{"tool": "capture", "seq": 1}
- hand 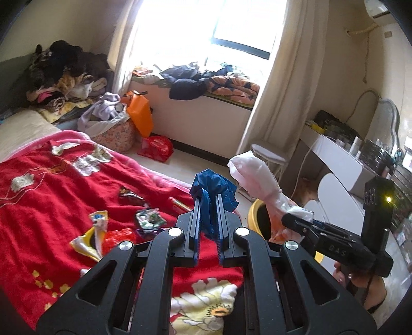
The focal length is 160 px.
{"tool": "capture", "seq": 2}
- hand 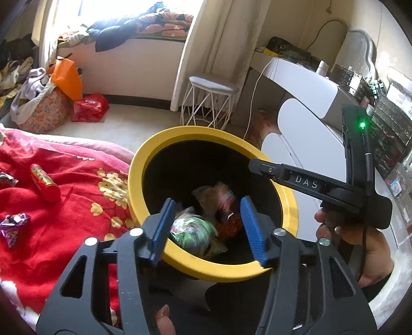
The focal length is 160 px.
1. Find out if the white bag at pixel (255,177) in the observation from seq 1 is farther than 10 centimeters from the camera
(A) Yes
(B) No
(A)
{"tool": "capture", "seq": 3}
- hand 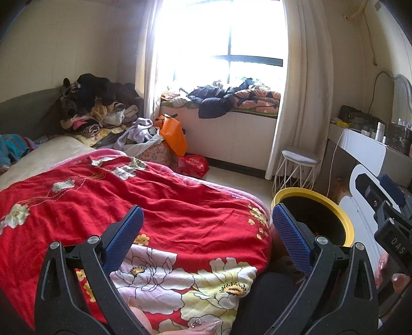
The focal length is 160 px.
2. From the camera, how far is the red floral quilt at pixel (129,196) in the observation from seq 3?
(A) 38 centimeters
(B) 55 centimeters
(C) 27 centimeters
(A)
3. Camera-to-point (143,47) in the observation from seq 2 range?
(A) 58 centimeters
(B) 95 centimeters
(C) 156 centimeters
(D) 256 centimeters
(B)
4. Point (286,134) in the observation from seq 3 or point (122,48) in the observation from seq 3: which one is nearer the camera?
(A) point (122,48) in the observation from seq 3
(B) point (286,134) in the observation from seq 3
(B)
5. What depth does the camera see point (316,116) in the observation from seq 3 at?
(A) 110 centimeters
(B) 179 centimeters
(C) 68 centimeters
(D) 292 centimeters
(A)
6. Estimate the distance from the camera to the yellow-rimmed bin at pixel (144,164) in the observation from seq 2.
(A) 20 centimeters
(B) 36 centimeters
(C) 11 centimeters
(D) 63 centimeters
(A)
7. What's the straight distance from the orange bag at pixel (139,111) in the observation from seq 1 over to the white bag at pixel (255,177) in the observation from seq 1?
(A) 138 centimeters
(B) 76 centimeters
(A)
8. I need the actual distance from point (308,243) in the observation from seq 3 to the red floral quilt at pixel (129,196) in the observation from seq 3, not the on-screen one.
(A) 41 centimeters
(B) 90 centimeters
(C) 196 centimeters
(A)
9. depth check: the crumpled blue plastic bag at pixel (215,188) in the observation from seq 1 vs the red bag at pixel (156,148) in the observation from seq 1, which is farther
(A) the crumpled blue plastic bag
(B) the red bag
(B)
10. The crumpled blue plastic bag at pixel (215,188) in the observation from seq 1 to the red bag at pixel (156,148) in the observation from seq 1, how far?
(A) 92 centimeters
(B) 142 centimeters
(B)
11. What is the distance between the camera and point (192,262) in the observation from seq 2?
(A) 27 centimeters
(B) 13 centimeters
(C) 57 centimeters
(B)
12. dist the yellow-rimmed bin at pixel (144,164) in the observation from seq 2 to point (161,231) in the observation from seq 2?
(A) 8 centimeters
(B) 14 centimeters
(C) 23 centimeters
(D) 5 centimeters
(B)
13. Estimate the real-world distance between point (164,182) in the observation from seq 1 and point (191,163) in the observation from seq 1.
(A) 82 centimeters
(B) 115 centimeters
(B)
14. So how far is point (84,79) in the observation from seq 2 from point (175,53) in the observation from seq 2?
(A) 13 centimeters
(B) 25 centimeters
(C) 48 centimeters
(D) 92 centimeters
(D)
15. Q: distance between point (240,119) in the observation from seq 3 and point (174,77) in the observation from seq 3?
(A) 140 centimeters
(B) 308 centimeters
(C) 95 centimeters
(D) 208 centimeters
(A)
